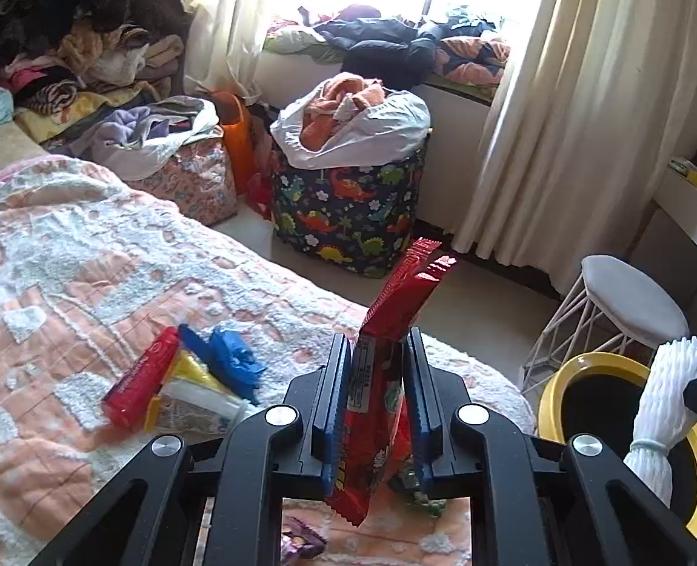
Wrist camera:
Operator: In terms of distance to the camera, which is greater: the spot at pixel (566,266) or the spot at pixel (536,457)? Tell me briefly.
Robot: The spot at pixel (566,266) is the more distant one.
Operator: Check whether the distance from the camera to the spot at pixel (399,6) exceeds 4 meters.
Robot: nope
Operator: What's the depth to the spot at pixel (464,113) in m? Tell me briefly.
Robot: Looks like 1.22 meters.
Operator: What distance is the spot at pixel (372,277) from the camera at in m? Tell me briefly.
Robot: It's about 1.31 meters away.
